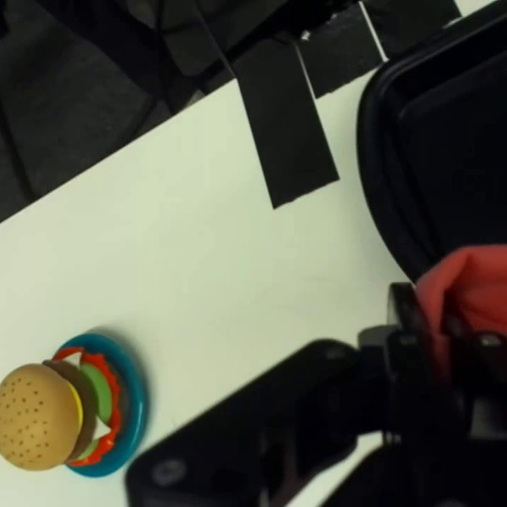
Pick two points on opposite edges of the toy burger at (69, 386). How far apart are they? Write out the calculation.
Real span ≈ 8.9 cm
Endpoints: (62, 463), (75, 337)
Span in pixels = √((75 - 62)² + (463 - 337)²) = 127 px
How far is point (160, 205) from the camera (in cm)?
38.0
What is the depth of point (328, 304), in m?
0.314
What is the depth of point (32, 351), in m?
0.415
